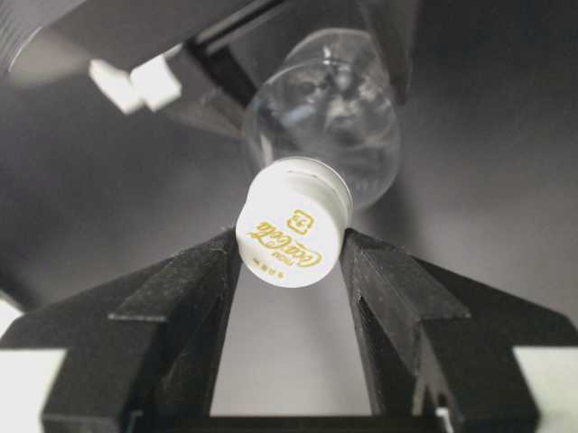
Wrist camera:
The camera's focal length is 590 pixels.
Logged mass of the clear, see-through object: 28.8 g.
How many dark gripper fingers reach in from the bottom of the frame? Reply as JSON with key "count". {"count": 2}
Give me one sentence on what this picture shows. Two black gripper fingers close around a white Coca-Cola cap, with a clear, shiny object behind it and a grey surface below.
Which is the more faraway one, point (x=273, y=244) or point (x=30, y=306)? Point (x=30, y=306).
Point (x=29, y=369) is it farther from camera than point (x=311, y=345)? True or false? False.
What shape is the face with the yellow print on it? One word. Round
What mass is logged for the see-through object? The see-through object is logged at 28.8 g.
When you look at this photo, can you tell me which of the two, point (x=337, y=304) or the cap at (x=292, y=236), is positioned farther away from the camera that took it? Point (x=337, y=304).
